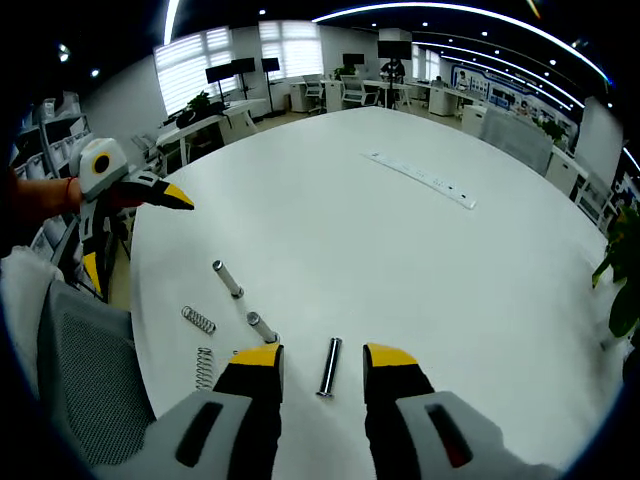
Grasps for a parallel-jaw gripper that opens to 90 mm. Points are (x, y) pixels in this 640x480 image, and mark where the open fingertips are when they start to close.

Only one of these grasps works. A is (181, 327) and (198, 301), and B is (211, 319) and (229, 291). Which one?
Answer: A

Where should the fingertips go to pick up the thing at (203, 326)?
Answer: [[185, 336], [209, 302]]

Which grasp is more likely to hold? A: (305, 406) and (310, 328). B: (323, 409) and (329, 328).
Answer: B

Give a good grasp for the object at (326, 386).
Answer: [[318, 409], [341, 327]]

